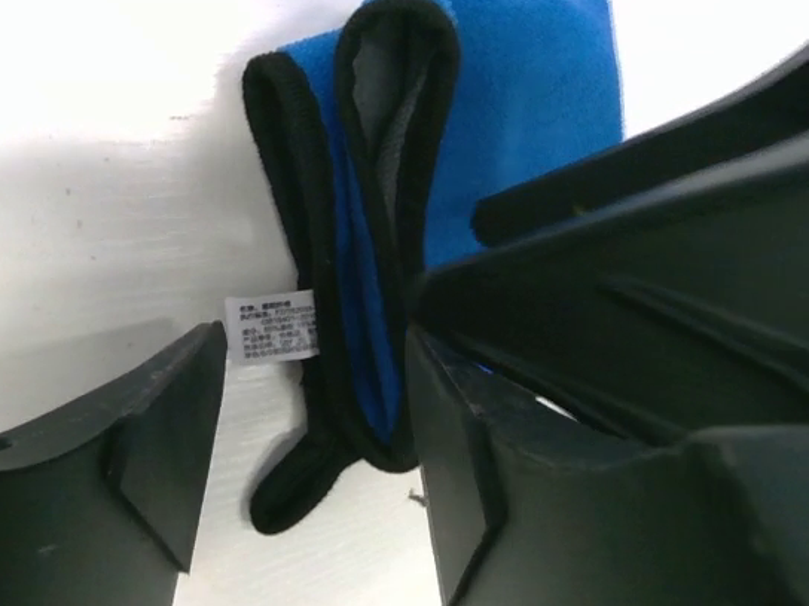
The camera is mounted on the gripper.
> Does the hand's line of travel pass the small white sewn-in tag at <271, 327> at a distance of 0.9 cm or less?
no
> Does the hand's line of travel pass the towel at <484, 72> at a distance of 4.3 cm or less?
no
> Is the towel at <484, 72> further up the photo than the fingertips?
yes
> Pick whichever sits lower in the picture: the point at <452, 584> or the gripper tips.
the point at <452, 584>
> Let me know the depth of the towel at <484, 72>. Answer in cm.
17.5 cm
